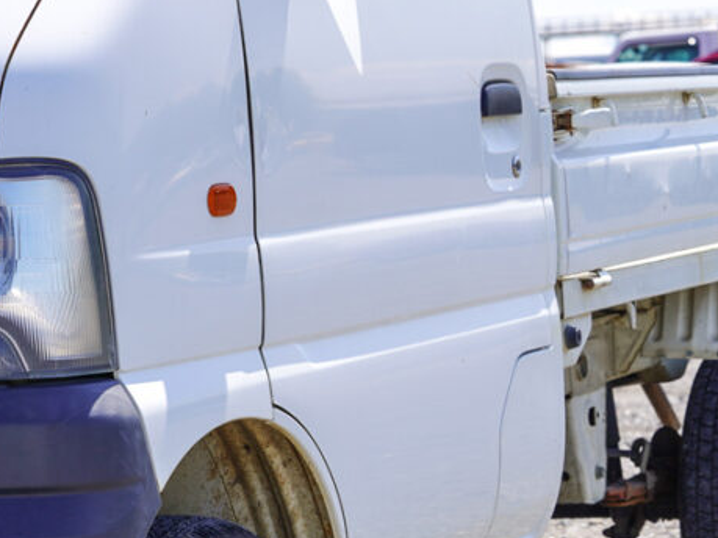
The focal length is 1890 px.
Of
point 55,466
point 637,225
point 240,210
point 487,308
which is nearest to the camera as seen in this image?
point 55,466

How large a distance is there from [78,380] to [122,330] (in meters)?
0.09

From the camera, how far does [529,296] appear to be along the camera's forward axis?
3.82 metres

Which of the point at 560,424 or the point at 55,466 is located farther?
the point at 560,424

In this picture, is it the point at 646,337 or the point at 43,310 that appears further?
the point at 646,337

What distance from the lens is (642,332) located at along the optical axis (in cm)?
496

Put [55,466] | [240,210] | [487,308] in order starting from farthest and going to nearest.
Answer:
1. [487,308]
2. [240,210]
3. [55,466]

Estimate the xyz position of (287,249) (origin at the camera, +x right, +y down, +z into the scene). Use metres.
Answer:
(-0.12, -0.03, 3.05)

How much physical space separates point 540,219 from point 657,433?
1.41 meters

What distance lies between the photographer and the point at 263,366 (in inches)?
118

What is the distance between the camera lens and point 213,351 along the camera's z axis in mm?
2867

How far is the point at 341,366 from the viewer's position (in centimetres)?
318

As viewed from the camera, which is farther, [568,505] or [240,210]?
[568,505]

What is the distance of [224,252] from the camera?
2891mm

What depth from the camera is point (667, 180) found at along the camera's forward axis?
4558mm

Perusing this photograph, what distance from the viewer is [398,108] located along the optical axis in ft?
11.1

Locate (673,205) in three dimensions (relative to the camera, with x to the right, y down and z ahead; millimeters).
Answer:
(766, -155, 4581)

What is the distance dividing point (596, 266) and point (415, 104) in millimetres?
890

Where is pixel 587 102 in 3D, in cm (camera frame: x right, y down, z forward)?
(52, -38, 427)

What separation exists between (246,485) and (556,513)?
197 cm

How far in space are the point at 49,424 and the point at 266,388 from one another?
0.54 meters

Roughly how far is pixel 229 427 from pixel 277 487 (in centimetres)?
20

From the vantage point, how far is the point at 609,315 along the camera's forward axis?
470cm
